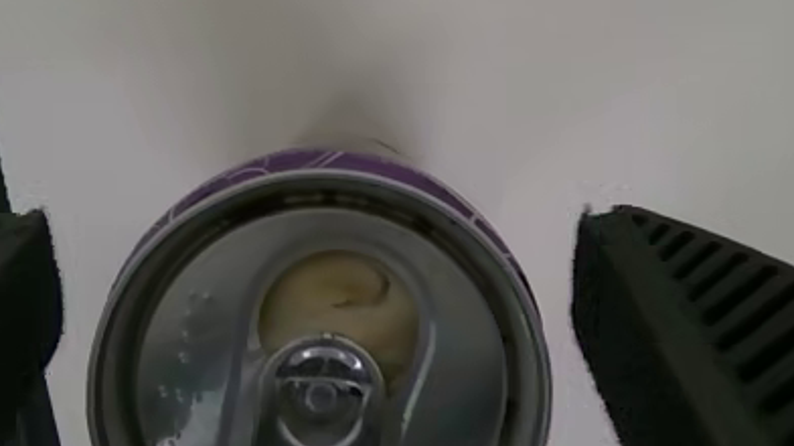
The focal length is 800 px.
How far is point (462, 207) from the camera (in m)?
0.093
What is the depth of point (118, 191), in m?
0.241
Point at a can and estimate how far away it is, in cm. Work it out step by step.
Location: (321, 392)
Opposite edges: (90, 385), (549, 385)
Size in pixels = 549 - 90 = 459 px
Physical size ≈ 5.5 cm
Depth = focal length × physical size / size in pixels = 800 × 5.5 / 459 = 9.6 cm
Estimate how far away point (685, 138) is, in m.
0.243
